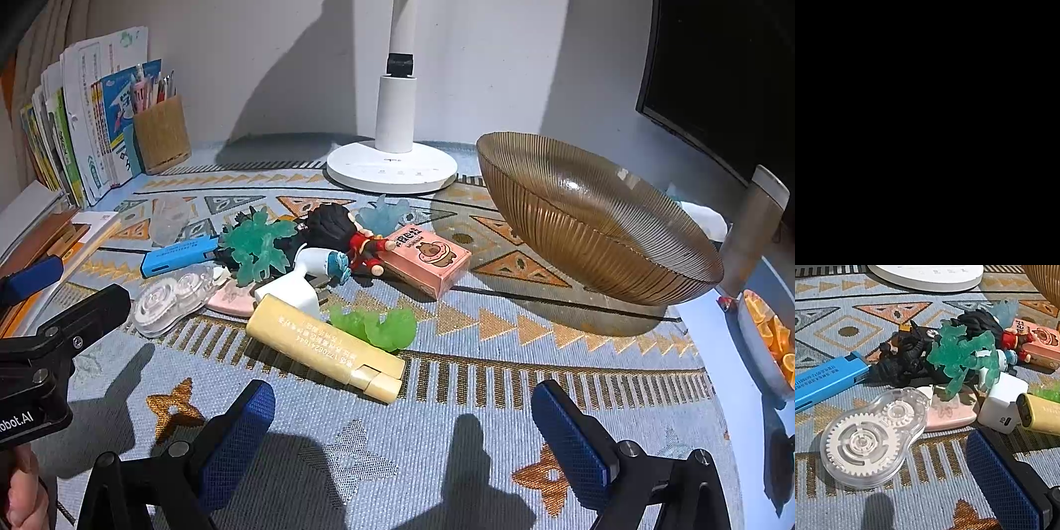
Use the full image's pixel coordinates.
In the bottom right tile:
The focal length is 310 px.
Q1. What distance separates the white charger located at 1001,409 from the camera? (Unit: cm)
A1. roughly 19.5 centimeters

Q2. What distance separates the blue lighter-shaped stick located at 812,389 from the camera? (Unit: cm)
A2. roughly 19.0 centimeters

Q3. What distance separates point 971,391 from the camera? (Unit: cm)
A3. roughly 21.2 centimeters

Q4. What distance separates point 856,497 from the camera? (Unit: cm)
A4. roughly 15.8 centimeters

